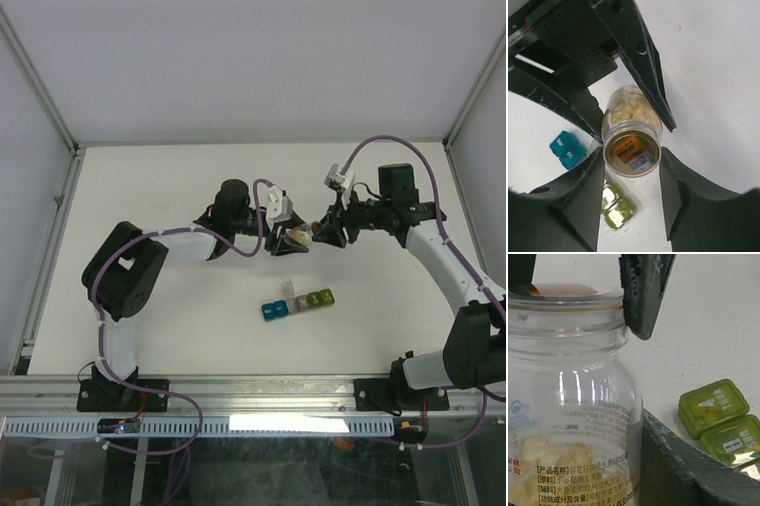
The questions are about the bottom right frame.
The spot at pixel (624, 426) lies at roughly eleven centimetres from the camera.
Looking through the camera, the spot at pixel (553, 324) is about ten centimetres away.
The z-distance from the camera to the spot at pixel (586, 471) is eleven centimetres.
